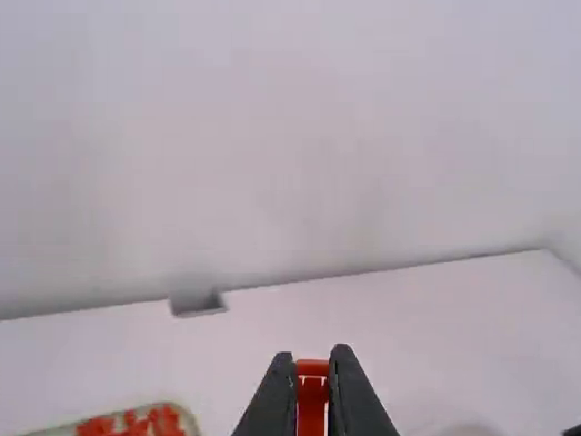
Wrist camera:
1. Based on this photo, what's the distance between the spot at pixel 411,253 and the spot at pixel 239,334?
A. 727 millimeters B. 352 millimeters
B.
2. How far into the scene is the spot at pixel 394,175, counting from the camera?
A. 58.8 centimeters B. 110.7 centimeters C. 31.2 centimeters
A.
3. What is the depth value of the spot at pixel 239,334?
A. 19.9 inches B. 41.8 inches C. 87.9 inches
A.
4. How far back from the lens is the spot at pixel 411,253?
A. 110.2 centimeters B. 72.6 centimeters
B.
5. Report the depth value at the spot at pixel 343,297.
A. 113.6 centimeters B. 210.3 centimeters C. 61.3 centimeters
C.
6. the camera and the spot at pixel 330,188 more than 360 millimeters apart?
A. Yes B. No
A.
